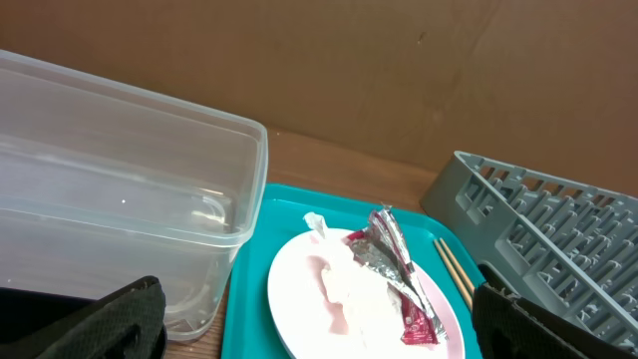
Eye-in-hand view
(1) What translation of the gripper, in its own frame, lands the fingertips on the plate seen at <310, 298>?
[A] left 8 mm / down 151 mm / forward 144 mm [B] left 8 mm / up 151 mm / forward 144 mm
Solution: [A] left 8 mm / down 151 mm / forward 144 mm
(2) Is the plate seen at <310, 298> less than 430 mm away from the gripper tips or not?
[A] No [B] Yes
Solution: [B] Yes
